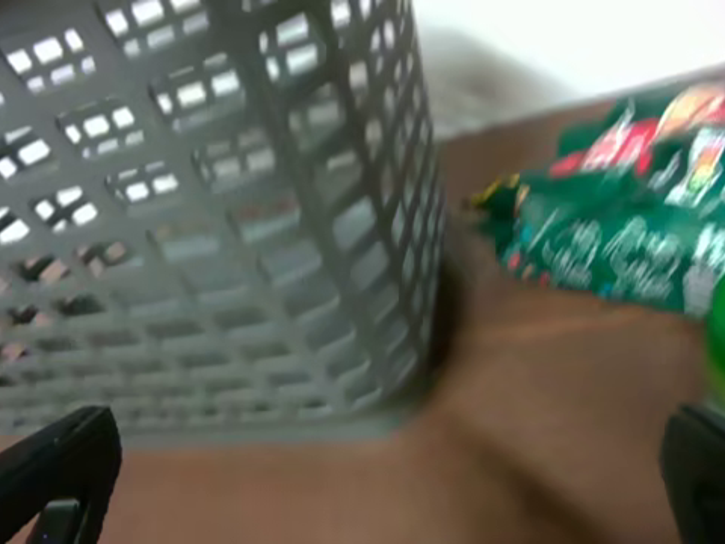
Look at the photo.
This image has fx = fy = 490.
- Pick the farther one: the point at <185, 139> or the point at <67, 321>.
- the point at <67, 321>
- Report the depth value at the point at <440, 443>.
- 26.7 centimetres
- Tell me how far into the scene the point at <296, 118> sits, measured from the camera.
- 16.4 centimetres
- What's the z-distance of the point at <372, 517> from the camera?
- 24.9 centimetres
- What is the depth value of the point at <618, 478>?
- 21.8 centimetres
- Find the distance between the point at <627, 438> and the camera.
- 23.0 centimetres
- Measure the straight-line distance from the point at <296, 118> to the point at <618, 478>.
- 21.0 centimetres
